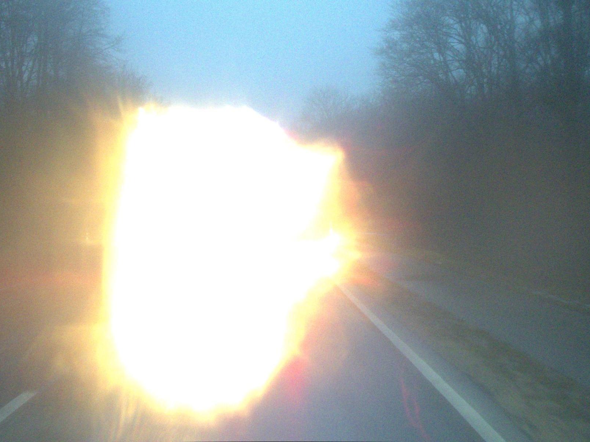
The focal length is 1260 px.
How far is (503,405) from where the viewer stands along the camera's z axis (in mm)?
10011

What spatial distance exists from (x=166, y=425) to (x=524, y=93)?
49.6m

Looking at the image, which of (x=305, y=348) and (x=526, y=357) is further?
(x=305, y=348)

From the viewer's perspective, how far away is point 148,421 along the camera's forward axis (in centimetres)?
869

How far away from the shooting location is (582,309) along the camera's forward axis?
67.1ft

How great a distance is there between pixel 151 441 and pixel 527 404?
10.9 feet

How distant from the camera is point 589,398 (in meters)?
10.8

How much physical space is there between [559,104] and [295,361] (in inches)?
1024

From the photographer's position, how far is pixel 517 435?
8.80 m

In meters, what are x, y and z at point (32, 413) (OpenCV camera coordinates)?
(-1.96, 1.43, 9.41)

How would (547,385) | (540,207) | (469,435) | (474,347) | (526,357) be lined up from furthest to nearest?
1. (540,207)
2. (474,347)
3. (526,357)
4. (547,385)
5. (469,435)

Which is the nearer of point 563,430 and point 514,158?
point 563,430

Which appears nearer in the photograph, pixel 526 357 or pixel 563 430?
pixel 563 430

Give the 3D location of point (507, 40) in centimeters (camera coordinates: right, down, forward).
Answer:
(966, -818, 5767)

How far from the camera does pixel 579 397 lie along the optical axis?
10.8m

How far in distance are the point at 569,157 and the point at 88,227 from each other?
17035mm

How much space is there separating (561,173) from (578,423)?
36020 millimetres

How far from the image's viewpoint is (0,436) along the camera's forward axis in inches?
332

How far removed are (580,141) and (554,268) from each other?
7.61m

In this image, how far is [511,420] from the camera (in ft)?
31.7

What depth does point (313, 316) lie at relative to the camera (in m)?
24.1

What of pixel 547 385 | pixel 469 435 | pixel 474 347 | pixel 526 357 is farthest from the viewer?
pixel 474 347

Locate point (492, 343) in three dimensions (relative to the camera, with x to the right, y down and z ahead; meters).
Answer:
(2.37, 1.46, 15.19)
